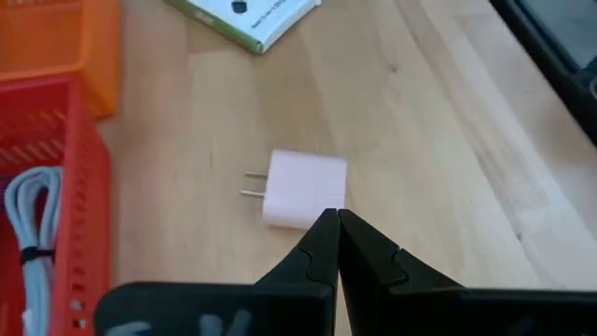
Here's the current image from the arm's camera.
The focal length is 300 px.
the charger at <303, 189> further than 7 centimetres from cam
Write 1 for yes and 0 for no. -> 1
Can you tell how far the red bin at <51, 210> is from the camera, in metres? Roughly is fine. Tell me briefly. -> The red bin at <51, 210> is at a depth of 0.16 metres.
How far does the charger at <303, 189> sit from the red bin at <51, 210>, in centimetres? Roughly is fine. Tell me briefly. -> distance from the red bin at <51, 210> to the charger at <303, 189> is roughly 14 centimetres
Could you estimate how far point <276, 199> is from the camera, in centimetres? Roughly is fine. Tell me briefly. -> From the lens, point <276, 199> is about 16 centimetres away.
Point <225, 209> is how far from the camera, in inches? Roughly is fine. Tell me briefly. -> In this image, the depth of point <225, 209> is roughly 7 inches.
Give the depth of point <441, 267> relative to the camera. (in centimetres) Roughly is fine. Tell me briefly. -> The z-distance from the camera to point <441, 267> is 17 centimetres.
